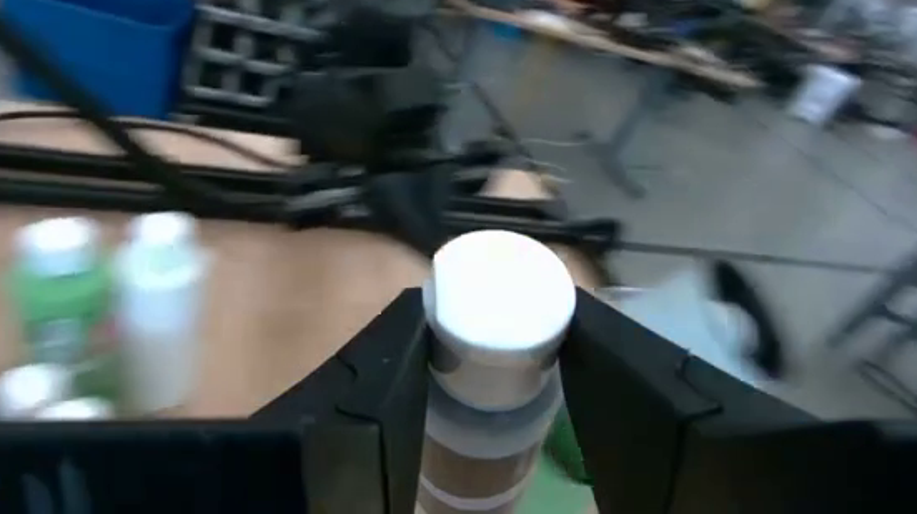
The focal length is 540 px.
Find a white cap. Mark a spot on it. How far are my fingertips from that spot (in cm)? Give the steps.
Where the fingertips would meet: pixel (489, 310), depth ≈ 10.9 cm
White cap: pixel (55, 240), depth ≈ 28.7 cm
Ahead = object depth - fingertip depth = 28.7 - 10.9 = 17.8 cm
Right of the fingertips ≈ -21.4 cm
Down from the fingertips ≈ -0.7 cm
Straight-line distance = sqrt(ahead^2 + right^2 + down^2) = sqrt(17.8^2 + (-21.4)^2 + (-0.7)^2) = 27.8 cm
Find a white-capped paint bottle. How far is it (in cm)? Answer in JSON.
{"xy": [162, 258], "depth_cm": 32.2}
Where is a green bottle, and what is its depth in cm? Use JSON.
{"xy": [62, 271], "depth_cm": 29.5}
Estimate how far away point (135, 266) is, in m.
0.32
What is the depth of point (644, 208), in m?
2.90
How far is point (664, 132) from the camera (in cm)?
399.1
